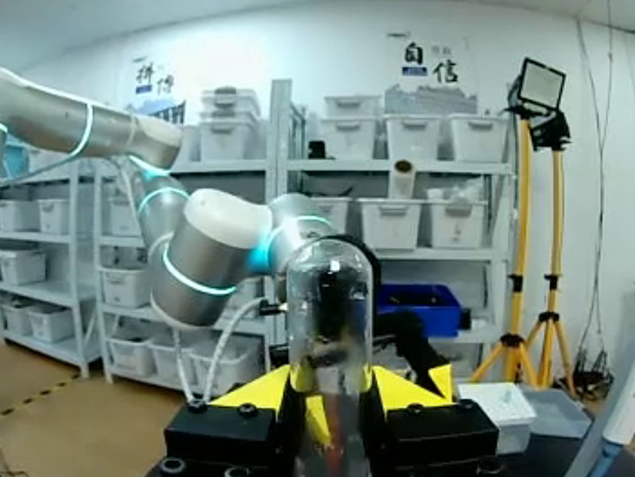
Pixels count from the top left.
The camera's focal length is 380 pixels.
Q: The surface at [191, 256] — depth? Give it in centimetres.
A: 41.5 centimetres.
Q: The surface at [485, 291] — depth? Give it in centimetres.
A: 219.9 centimetres.
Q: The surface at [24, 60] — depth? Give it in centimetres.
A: 267.0 centimetres.
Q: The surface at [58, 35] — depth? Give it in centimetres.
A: 239.7 centimetres.
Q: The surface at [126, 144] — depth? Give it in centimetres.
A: 62.5 centimetres.
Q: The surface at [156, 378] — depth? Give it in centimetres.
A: 205.5 centimetres.
